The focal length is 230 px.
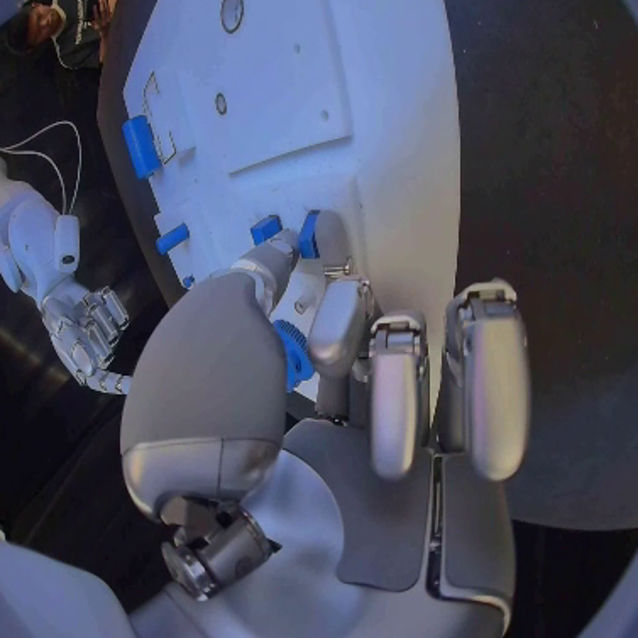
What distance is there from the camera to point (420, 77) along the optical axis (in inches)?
2.75

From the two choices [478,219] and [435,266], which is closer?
[478,219]

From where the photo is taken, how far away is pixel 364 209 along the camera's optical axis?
11.9cm

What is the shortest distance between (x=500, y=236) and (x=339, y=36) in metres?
0.108

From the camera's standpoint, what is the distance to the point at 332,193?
11.8 cm

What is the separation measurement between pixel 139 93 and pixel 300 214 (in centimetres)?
26.7

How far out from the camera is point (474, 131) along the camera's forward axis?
0.071 metres

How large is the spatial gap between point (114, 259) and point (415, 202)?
122.3 cm

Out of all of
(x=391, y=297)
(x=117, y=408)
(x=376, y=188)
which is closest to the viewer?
(x=376, y=188)

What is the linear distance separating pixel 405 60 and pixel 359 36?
0.076 feet

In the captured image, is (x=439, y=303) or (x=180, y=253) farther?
(x=180, y=253)

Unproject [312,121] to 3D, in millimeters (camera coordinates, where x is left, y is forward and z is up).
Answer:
(3, 99, 80)

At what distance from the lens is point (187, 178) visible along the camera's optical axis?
201mm

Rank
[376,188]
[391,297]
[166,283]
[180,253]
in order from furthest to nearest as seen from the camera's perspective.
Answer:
[166,283] → [180,253] → [391,297] → [376,188]

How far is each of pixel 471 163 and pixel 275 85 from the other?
0.105 meters

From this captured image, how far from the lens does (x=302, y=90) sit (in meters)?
0.092

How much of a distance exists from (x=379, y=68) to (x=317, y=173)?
59mm

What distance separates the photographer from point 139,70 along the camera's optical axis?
15.2 centimetres

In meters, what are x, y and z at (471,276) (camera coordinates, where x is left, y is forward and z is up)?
(-0.081, 0.106, 0.016)

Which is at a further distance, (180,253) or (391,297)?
(180,253)

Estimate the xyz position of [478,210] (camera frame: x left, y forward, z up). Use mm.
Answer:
(-75, 88, 39)

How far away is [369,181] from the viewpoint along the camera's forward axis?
0.359 ft

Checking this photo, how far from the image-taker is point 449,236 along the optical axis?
0.102 m
